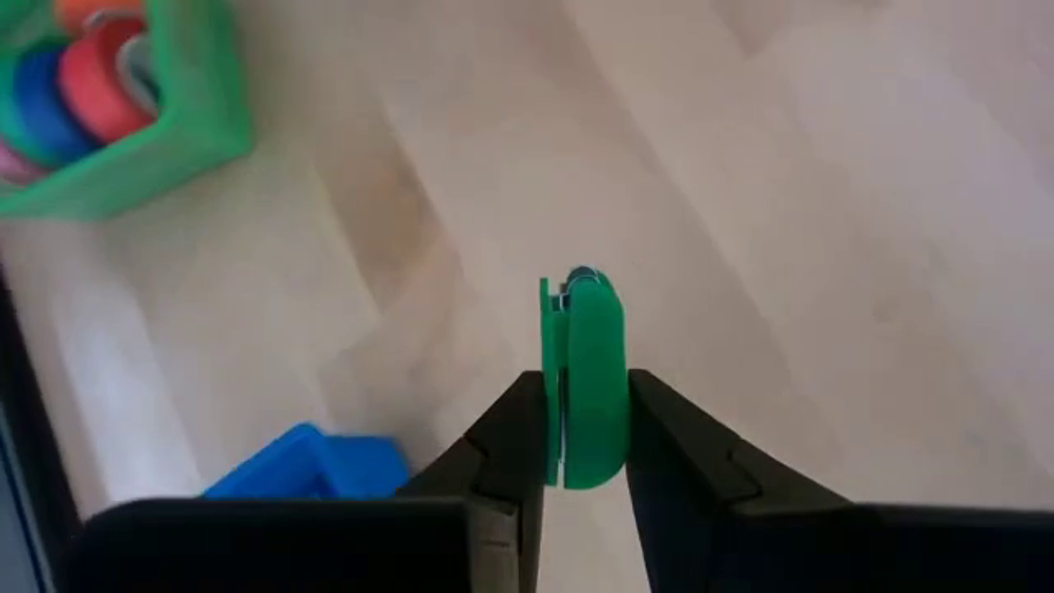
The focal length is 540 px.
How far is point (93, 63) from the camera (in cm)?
22.8
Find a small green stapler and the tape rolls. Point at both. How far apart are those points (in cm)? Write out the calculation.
Small green stapler: pixel (582, 371), depth ≈ 10.0 cm
Tape rolls: pixel (81, 91), depth ≈ 23.1 cm
Gap in the image plane ≈ 23.2 cm
Depth gap = 23.1 - 10.0 = 13.1 cm
Distance = sqrt(gap in the image plane^2 + depth gap^2) = sqrt(23.2^2 + 13.1^2) = 26.6 cm
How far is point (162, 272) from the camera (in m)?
0.29
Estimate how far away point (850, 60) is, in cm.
18.6
